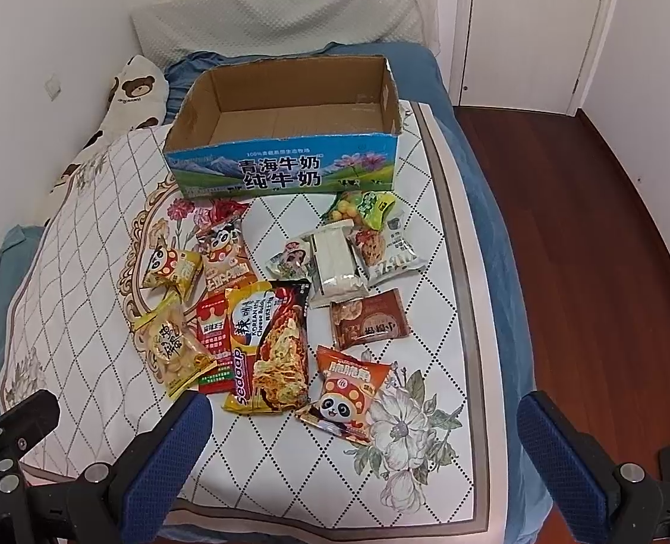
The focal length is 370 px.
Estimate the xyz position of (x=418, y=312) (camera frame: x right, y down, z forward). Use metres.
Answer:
(0.106, 0.051, 0.454)

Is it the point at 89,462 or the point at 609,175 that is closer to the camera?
the point at 89,462

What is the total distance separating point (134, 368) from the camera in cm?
48.1

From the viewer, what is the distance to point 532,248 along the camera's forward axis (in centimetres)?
133.2

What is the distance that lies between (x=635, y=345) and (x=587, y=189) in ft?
2.726

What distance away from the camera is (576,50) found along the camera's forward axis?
1.465m

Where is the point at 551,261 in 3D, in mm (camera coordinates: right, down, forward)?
(869, -50, 1289)

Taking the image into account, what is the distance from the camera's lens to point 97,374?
471 mm

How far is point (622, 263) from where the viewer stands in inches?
49.07

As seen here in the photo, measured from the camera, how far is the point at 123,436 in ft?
1.405

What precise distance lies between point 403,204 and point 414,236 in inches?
2.30

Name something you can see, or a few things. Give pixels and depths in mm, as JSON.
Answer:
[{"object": "empty open cardboard milk box", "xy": [281, 173], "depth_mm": 519}, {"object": "quilted bed cover", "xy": [82, 265], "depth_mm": 561}, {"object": "white pack", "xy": [335, 265], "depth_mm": 477}, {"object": "orange panda pack", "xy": [346, 390], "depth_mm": 391}, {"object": "yellow Sedaap noodle pack", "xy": [263, 354], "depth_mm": 428}, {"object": "brown biscuit pack", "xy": [367, 327], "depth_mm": 448}]

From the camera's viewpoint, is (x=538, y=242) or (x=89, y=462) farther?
(x=538, y=242)

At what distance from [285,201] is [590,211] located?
1.545 meters

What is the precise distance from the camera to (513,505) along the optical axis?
361 mm

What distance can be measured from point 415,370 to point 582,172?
1.773 metres

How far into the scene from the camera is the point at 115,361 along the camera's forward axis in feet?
1.585

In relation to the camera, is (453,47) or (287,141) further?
(453,47)
